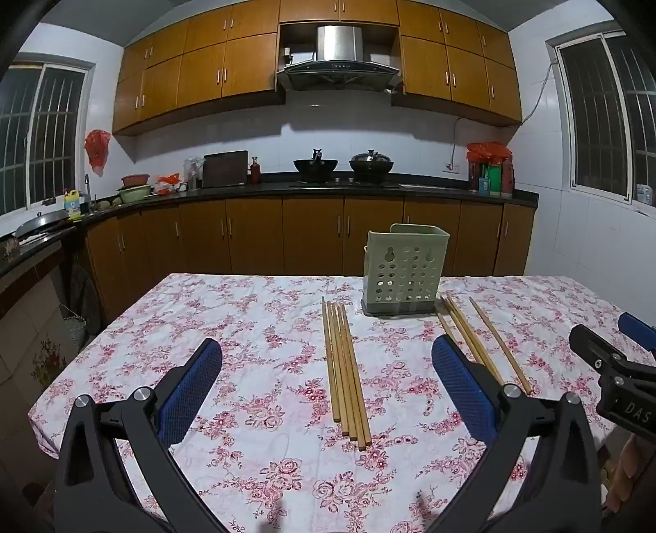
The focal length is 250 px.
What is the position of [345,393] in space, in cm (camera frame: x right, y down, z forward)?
(2.0, 14.2, 25.9)

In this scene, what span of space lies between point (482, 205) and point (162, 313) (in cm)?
184.3

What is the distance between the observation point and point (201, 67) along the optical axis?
51.68 inches

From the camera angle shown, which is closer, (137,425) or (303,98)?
(137,425)

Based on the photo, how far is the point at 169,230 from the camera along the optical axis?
156.3cm

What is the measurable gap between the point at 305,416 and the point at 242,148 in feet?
7.075

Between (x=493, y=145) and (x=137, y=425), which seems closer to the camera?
(x=137, y=425)

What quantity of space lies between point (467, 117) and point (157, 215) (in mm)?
2673

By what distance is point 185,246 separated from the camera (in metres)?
1.606

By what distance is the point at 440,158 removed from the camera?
1913 mm

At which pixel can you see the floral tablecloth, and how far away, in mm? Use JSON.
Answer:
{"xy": [254, 340], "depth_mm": 348}

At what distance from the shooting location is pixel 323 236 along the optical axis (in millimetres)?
1583

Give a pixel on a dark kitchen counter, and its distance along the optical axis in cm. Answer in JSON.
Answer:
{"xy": [369, 186], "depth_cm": 155.9}

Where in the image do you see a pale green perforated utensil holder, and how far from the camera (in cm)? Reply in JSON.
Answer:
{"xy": [404, 275], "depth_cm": 39.5}

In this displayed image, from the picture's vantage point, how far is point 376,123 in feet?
6.017

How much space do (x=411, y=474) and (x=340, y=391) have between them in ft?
0.417

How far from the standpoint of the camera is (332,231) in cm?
157.2

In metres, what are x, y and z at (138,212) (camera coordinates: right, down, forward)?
(-1.429, -0.411, 1.494)

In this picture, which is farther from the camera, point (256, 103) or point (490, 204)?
point (256, 103)

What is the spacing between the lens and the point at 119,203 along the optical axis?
66.64 inches
